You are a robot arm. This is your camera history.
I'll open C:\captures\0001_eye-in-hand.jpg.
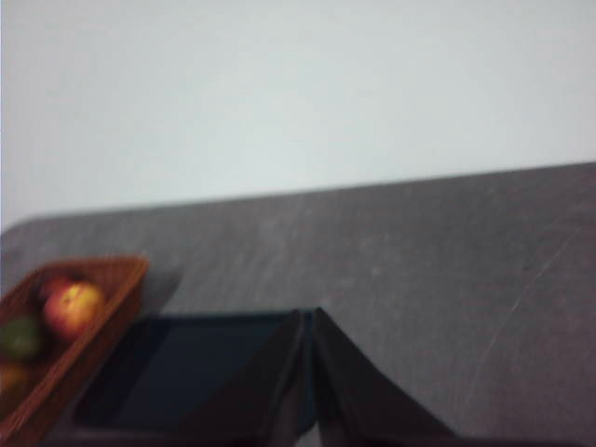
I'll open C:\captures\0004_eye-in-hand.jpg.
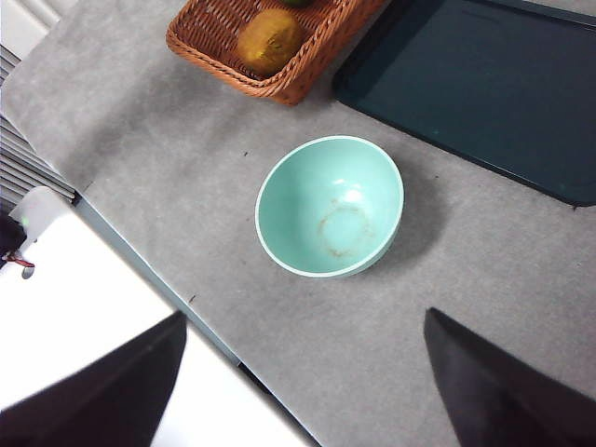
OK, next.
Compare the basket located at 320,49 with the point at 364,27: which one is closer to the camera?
the basket located at 320,49
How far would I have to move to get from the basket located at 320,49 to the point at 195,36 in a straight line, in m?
around 0.185 m
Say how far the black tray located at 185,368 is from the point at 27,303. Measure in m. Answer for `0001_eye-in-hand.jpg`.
around 0.281 m
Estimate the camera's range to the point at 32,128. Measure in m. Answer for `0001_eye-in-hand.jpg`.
around 0.841 m
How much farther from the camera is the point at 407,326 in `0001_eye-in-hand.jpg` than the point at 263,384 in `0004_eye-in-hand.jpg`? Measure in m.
0.133 m
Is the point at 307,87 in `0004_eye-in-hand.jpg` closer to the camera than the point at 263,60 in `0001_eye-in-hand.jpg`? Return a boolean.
true
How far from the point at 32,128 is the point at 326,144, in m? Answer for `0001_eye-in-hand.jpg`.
around 0.592 m
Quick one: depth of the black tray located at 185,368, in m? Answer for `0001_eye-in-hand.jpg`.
around 0.484 m
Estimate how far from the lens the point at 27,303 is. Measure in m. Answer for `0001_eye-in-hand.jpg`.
around 0.593 m
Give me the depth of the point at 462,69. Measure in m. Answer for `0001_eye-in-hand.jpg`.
around 0.666 m
